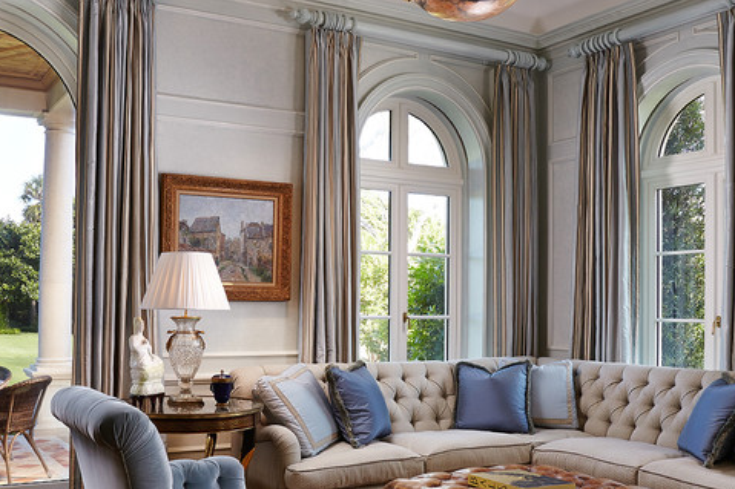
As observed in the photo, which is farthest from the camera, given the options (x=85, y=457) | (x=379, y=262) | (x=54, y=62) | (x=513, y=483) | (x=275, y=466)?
(x=379, y=262)

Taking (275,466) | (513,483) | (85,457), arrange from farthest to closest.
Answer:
(275,466)
(513,483)
(85,457)

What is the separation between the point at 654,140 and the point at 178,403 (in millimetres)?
3742

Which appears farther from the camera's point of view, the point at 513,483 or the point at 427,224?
the point at 427,224

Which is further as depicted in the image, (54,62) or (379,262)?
(379,262)

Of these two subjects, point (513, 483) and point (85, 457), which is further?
point (513, 483)

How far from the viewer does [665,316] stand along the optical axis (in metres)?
5.94

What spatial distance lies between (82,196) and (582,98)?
342cm

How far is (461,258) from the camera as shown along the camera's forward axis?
21.5ft

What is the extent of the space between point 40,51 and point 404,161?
2.55m

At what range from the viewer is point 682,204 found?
592 cm

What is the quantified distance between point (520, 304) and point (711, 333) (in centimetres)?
132

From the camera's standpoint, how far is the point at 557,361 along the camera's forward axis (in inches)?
230

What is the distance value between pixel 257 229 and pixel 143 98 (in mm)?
1040

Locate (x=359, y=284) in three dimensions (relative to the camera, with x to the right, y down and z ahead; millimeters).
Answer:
(-57, 269, 5867)

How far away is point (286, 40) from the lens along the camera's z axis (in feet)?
18.4

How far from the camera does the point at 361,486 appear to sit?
4.30 m

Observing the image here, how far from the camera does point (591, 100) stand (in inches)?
241

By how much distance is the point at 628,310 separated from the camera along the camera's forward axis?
5.86 m

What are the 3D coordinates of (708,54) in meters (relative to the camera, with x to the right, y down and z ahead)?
(2.06, -1.15, 5.53)

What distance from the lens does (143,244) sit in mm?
4868

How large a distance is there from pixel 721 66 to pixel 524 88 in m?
1.58

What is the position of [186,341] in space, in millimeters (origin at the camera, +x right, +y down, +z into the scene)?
(-923, 493, 4414)
